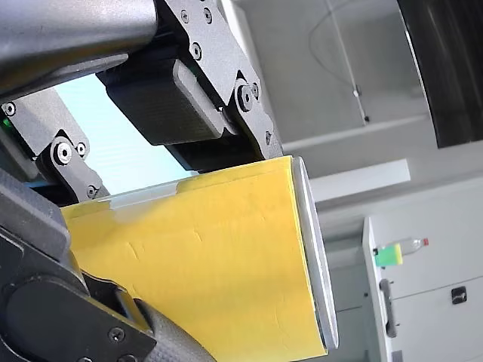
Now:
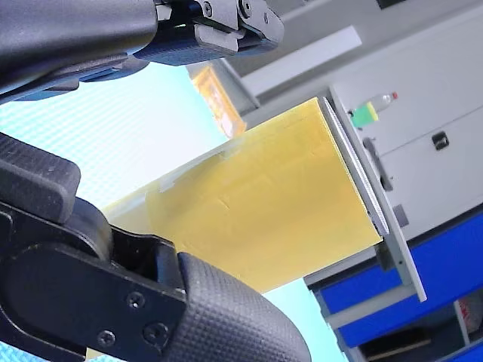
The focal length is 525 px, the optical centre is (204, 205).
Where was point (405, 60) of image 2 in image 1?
[447, 207]
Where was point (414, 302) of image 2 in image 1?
out of view
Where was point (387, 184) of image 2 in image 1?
[392, 330]
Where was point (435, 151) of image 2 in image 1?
[450, 304]
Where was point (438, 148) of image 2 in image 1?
[454, 302]
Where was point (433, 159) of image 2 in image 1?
[446, 312]
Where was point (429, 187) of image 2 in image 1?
[433, 339]
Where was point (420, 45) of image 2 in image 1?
[466, 195]
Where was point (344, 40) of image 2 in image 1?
[393, 172]
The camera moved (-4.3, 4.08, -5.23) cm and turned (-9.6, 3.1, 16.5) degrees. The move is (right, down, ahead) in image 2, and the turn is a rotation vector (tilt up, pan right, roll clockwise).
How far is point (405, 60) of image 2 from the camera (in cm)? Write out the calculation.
In image 1: (447, 207)
Lens distortion: too large to triangulate
Depth by eye ≈ 223.0 cm
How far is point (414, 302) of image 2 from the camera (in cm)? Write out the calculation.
In image 1: out of view, so can't triangulate
Depth by eye ≈ 254.1 cm
